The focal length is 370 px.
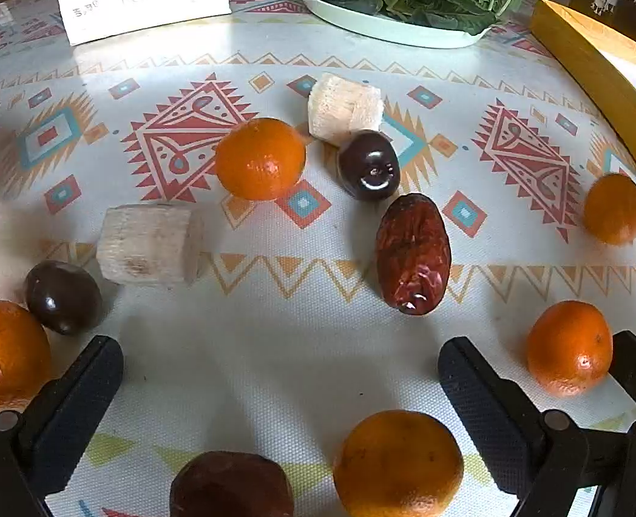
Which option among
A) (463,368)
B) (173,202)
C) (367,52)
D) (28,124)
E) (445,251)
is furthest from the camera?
(367,52)

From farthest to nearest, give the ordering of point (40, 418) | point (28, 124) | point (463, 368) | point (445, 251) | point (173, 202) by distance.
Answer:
point (28, 124), point (173, 202), point (445, 251), point (463, 368), point (40, 418)

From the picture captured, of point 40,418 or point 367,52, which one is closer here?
point 40,418

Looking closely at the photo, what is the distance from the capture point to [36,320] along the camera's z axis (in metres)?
0.093

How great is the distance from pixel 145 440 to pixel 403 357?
3.45 inches

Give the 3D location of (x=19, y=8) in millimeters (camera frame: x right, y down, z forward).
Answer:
(-434, -365, 321)

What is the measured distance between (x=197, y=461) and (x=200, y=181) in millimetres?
115

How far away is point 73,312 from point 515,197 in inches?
7.61

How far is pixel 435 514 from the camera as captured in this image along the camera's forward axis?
7.3cm

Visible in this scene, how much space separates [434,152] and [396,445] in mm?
143

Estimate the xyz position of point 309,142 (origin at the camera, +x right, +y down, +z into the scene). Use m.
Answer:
(-0.004, -0.055, 0.171)

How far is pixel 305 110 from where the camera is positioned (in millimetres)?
186

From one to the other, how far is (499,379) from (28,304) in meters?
0.142

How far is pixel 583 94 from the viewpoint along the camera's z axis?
0.246m

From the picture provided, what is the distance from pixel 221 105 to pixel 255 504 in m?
0.183

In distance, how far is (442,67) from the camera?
22.9cm

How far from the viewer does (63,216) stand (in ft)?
0.453

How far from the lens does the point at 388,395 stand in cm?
11.3

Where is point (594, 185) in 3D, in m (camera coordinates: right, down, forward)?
(0.139, -0.033, 0.146)

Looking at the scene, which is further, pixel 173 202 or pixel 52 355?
pixel 173 202

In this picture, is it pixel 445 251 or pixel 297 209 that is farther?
pixel 297 209

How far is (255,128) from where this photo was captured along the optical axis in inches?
5.22

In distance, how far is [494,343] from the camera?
0.410 ft
